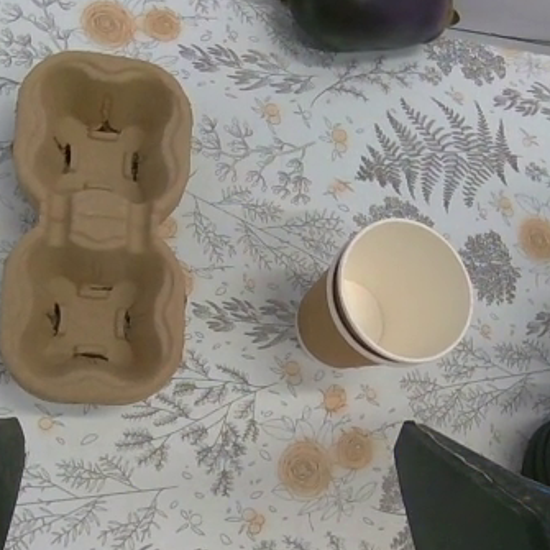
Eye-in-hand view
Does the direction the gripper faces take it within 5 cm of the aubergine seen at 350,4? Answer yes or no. No.
